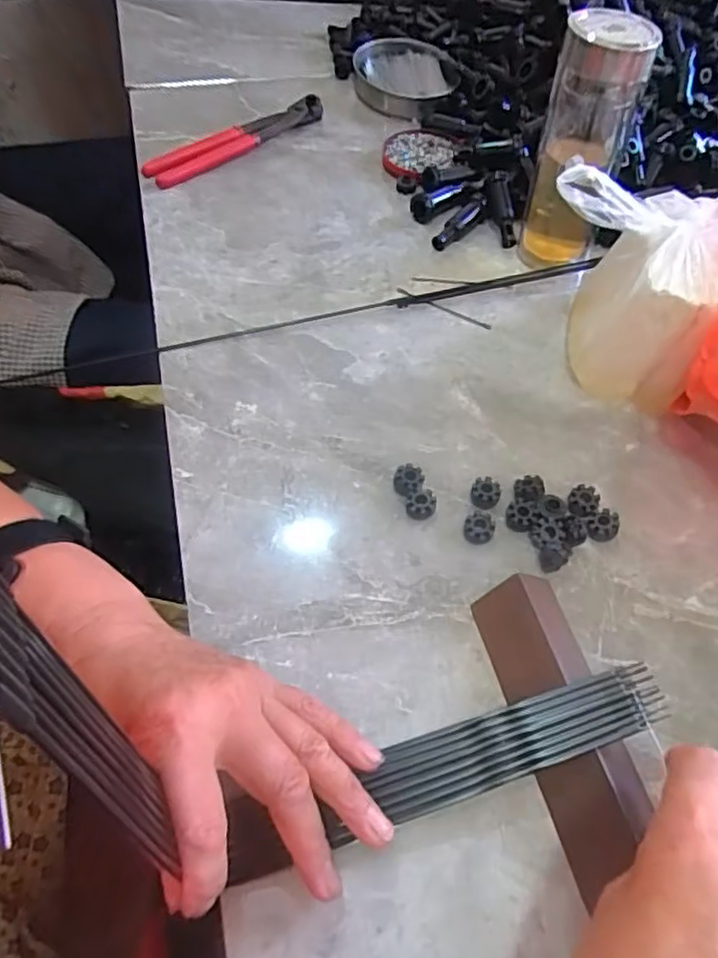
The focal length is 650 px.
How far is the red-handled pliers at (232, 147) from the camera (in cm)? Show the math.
Edge pixels: (146, 178), (322, 106)
True size across the view ≈ 18.7 cm
Size in the image = √((322 − 146)² + (178 − 106)²) = 190 px
Distance from the camera = focal length × true size / size in the image = 650 × 18.7 / 190 = 64.0 cm
